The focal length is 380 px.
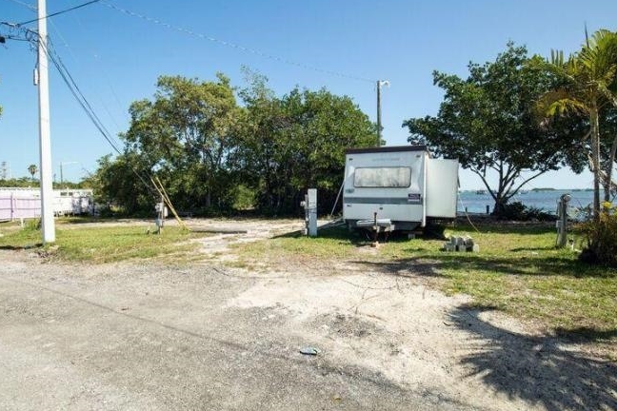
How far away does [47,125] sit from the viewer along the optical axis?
11024mm

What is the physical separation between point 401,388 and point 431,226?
9.71 m

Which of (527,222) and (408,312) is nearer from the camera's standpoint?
(408,312)

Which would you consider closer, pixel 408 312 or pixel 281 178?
pixel 408 312

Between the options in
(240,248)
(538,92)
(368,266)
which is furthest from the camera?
(538,92)

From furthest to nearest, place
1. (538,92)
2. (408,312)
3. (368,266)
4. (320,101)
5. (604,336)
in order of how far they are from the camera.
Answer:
(320,101)
(538,92)
(368,266)
(408,312)
(604,336)

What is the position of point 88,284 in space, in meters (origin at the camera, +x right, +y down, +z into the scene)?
(-3.82, 1.38, 6.59)

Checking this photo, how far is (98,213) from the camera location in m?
27.8

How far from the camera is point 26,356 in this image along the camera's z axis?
369 cm

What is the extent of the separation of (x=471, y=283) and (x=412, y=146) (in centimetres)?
532

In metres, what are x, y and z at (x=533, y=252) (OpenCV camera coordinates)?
(5.04, 1.05, 8.52)

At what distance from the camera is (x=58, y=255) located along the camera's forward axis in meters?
9.70

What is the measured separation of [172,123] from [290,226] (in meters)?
11.4

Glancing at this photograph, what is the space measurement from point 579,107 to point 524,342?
5.99 metres

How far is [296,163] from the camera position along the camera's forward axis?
2150cm

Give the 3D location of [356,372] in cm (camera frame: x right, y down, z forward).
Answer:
(41, 143, 328)

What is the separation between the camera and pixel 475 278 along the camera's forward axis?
6151mm

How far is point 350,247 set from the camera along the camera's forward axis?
379 inches

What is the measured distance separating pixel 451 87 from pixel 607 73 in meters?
11.2

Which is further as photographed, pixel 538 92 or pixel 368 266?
pixel 538 92

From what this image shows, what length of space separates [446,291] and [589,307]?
1.68 meters

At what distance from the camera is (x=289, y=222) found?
18.5 metres

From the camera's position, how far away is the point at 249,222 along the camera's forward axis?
19.0 metres
